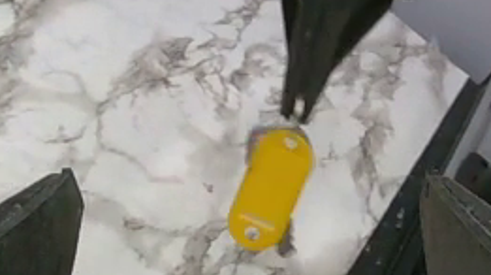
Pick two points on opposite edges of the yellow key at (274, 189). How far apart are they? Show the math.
True span ≈ 2.2 cm
Edges: (243, 179), (298, 197)
Apparent span = sqrt((298 - 243)^2 + (197 - 179)^2) = 58 px
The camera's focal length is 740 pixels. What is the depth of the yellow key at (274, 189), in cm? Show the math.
Depth = focal length * true span / apparent span = 740 * 2.2 / 58 = 28.1 cm
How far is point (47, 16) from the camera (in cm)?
52.7
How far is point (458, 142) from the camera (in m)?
0.70
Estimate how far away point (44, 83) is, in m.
0.48
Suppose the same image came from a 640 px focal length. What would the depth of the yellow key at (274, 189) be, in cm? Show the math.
Depth = focal length * true span / apparent span = 640 * 2.2 / 58 = 24.3 cm
